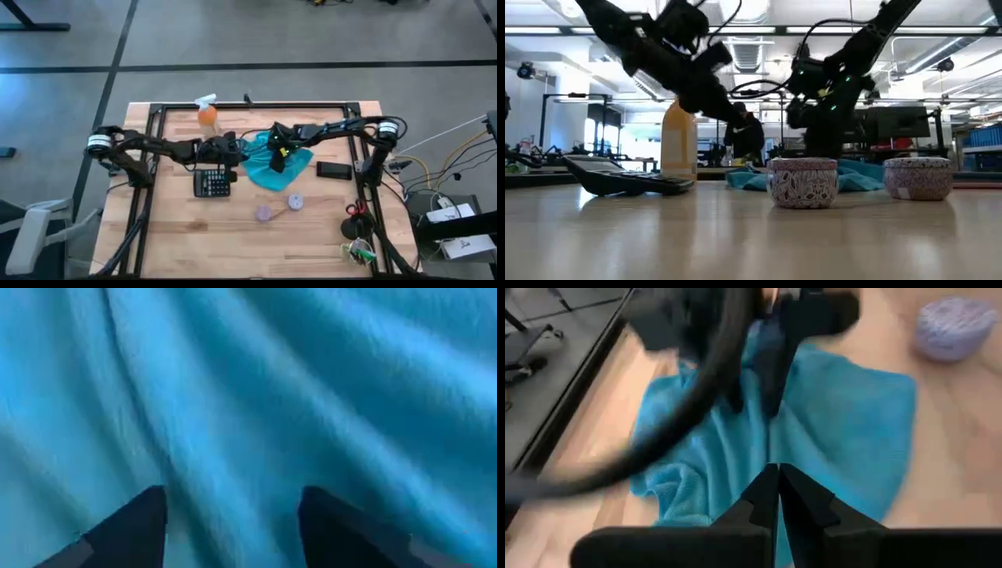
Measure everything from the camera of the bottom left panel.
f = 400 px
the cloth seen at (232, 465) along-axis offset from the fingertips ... 0.3 in
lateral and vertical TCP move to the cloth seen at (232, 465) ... Left by 0.1 in / up by 0.3 in
